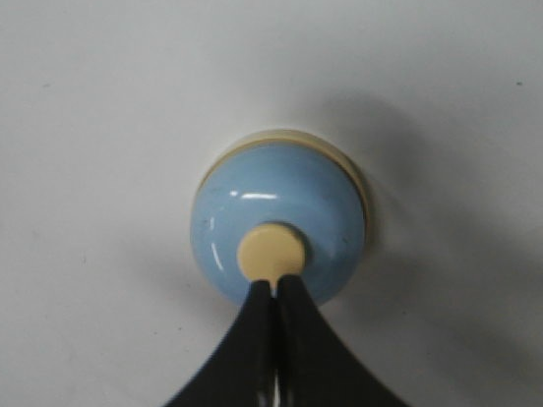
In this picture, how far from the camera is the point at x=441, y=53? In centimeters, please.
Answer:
16.3 cm
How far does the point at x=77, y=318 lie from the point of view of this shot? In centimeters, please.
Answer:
20.0 cm
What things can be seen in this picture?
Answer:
A light-blue, bell-like dome with a tan knob and rim, a pale speckled surface, and part of a black gripper.
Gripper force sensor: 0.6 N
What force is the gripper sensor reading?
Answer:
0.6 N
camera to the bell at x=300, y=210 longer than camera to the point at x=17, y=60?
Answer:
no
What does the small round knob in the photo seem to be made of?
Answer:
Possibly wood or plastic
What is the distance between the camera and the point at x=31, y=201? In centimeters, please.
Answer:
18.9 cm
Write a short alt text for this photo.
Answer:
A shiny light-blue dome with a tan knob sits on a pale surface near a black gripper.
